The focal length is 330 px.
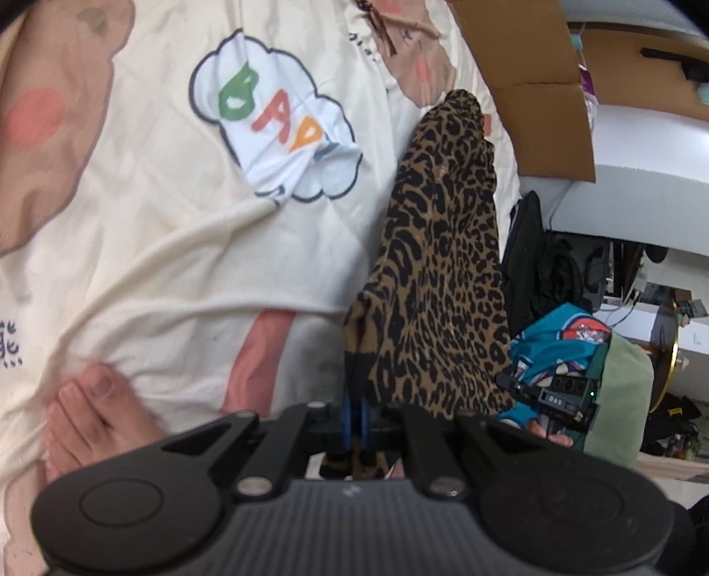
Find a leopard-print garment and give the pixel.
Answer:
(439, 266)

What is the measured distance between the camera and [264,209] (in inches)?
6.48

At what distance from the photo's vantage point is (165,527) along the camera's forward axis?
4.1cm

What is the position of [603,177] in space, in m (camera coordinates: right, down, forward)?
(0.494, -0.256, 0.469)

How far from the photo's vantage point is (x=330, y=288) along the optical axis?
23.7 cm

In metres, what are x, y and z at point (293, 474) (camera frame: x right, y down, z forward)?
(-0.014, 0.039, 0.068)

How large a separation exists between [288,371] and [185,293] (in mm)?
91

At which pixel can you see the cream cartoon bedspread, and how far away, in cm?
[155, 231], 14.2 cm

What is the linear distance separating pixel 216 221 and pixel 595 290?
1.020 m

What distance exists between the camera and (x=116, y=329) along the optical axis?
0.435ft

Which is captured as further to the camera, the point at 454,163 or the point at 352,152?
the point at 454,163

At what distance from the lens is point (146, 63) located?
4.33 inches

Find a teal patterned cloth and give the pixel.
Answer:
(559,337)

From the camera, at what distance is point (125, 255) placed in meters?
0.132

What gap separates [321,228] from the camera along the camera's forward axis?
22.2 centimetres

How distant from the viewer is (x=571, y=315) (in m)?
0.607

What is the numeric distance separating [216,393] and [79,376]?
0.277 ft

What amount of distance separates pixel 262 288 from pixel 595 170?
646 millimetres

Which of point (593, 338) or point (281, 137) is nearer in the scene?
point (281, 137)

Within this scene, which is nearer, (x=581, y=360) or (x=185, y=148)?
(x=185, y=148)

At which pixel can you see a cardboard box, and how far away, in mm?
(532,80), 373 mm
